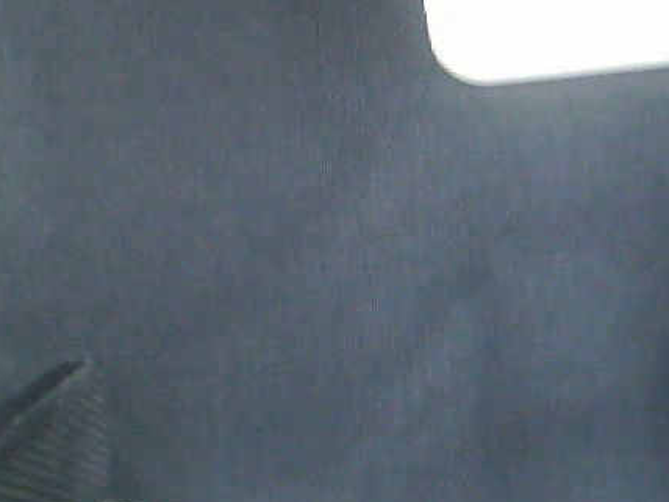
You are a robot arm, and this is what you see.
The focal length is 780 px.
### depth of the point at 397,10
Approximately 430 mm

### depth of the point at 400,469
Approximately 365 mm

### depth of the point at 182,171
Approximately 415 mm

